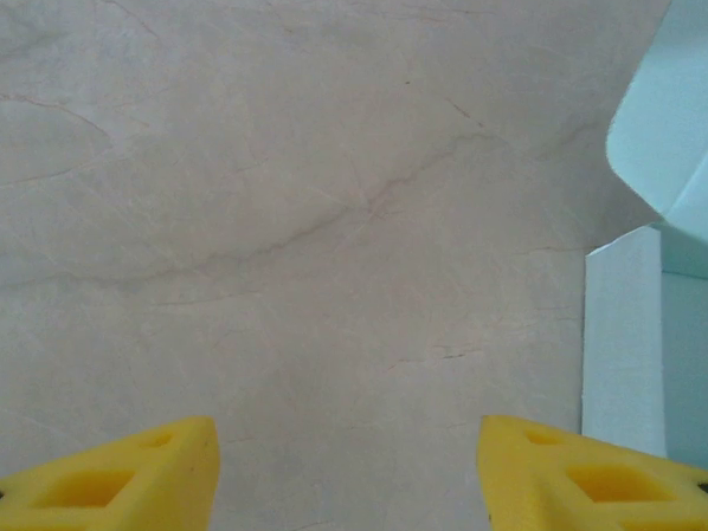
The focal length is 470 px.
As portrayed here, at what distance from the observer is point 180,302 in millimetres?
186

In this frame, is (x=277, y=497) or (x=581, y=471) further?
(x=277, y=497)

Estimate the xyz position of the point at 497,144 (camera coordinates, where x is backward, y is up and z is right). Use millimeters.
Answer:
(-220, 57, 68)

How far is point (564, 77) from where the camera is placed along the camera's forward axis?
0.234 meters

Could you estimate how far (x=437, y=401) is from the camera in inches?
7.41

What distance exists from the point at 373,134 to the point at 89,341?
149mm

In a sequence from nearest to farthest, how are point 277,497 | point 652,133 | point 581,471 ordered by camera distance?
1. point 581,471
2. point 652,133
3. point 277,497

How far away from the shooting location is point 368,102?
218 mm

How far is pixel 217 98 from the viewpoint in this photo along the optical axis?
21.0cm

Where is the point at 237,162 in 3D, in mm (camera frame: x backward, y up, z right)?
(-203, 45, -51)

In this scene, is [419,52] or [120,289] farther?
[419,52]

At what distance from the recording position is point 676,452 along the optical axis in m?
0.193

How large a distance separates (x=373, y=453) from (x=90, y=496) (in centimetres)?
12.6

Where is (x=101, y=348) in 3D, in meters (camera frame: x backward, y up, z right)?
(-0.178, -0.032, -0.099)

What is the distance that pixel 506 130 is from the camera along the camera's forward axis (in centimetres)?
22.3

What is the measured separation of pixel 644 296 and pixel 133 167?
0.685 ft

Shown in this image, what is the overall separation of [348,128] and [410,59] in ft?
0.163

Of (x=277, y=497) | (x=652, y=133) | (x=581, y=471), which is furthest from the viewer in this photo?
(x=277, y=497)

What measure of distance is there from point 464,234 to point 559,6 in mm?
142

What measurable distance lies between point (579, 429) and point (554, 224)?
0.293 ft

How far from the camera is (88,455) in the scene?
0.072m

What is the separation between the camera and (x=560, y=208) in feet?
0.708

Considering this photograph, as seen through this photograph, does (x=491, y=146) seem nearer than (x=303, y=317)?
No
